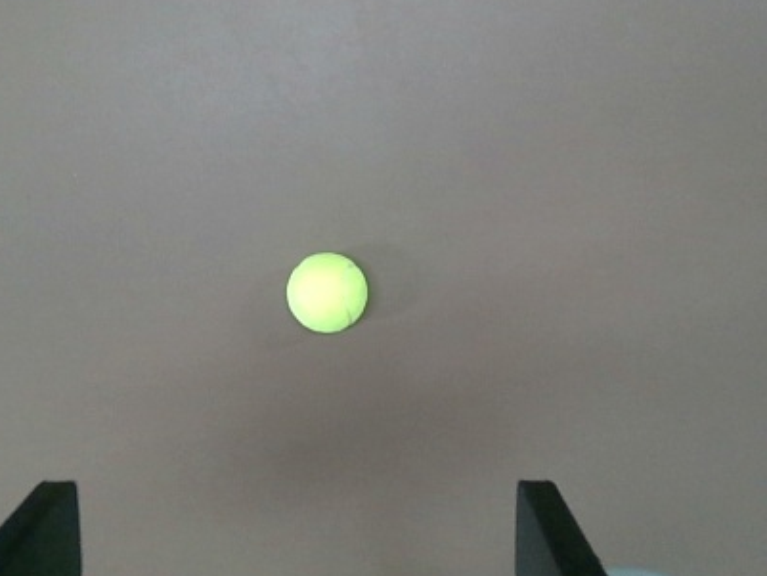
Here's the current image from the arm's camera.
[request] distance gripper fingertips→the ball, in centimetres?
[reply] 43.1
